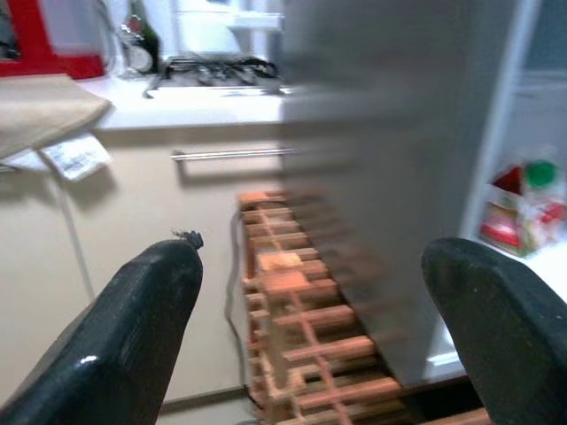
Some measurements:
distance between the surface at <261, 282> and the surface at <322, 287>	75 mm
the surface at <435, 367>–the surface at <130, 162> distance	519 mm
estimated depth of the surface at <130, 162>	585 mm
